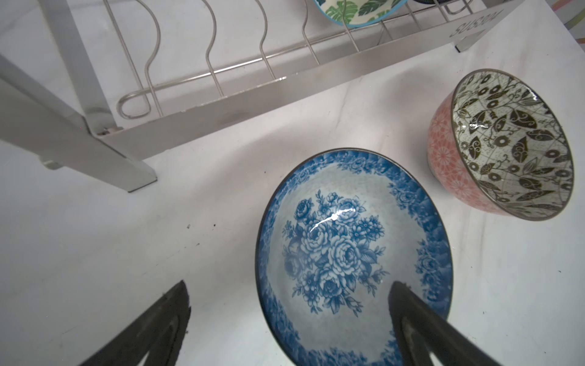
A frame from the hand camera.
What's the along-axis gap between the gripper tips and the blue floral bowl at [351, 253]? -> about 5.7cm
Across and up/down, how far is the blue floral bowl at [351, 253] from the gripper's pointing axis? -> right 5.0cm, then down 3.4cm
